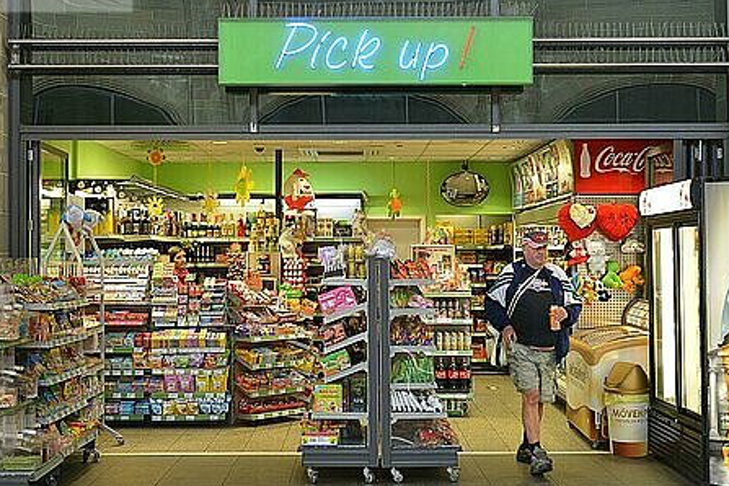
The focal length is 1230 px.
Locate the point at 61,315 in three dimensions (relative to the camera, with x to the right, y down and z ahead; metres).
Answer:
(-2.13, 0.51, 8.68)

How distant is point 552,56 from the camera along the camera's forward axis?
955 cm

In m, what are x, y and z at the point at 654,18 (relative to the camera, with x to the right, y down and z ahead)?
(2.29, -1.77, 9.66)

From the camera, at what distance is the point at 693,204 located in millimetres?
8085

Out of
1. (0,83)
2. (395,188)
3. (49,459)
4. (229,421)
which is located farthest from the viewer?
(395,188)

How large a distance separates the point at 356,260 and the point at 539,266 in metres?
1.35

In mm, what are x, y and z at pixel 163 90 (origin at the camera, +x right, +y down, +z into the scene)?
(-1558, -1185, 9542)

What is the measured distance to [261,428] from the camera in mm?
11130

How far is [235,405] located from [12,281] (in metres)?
3.65

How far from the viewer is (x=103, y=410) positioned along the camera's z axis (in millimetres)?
10222

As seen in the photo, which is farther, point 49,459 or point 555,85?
point 555,85

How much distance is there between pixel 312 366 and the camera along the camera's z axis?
38.9 feet

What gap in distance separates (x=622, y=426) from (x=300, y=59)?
370 centimetres

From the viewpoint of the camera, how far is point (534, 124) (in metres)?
9.50

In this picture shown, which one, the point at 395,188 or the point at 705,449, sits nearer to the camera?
the point at 705,449

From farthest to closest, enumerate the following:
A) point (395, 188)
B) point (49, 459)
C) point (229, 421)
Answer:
1. point (395, 188)
2. point (229, 421)
3. point (49, 459)

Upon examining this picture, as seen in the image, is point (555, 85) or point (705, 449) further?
point (555, 85)

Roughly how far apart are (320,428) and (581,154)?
5751mm

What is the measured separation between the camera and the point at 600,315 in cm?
1167

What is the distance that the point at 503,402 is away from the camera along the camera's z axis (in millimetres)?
12958

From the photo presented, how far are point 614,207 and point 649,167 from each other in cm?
100

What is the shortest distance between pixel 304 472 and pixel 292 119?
8.79 feet

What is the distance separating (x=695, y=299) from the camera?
327 inches
